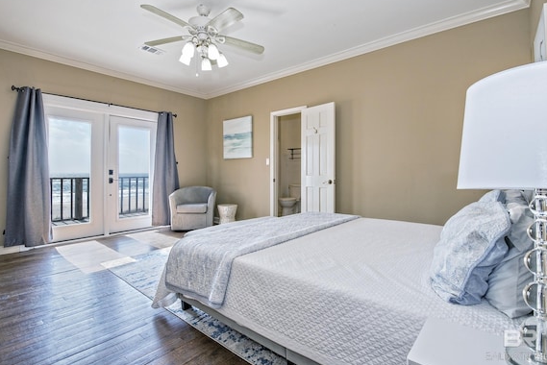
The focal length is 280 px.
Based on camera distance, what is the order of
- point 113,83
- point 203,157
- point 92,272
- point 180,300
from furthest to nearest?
point 203,157 → point 113,83 → point 92,272 → point 180,300

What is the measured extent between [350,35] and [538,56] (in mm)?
1858

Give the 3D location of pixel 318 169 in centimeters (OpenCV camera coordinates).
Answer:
(66, -19, 400)

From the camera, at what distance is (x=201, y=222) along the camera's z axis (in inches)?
194

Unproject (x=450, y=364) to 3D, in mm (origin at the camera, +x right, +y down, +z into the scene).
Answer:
(461, 474, 733)

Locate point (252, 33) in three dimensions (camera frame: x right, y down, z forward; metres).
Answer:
(-0.25, -1.79, 3.24)

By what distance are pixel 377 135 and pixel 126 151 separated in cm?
412

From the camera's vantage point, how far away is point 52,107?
157 inches

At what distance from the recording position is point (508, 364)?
727 mm

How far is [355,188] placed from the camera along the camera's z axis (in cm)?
382

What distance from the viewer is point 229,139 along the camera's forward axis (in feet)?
17.9

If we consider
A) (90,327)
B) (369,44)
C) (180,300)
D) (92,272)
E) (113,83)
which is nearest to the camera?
(90,327)

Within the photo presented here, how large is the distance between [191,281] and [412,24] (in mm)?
3500

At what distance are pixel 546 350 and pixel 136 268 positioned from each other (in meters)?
3.31

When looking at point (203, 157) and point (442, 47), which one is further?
point (203, 157)

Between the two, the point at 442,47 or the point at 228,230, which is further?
the point at 442,47

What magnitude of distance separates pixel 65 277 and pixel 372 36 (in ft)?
14.5

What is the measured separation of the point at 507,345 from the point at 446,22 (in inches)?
134

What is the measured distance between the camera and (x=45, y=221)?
3874 mm

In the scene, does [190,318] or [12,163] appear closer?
[190,318]

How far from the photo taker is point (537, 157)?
62 cm

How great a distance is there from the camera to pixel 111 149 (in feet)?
15.0

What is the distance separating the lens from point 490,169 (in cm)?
69
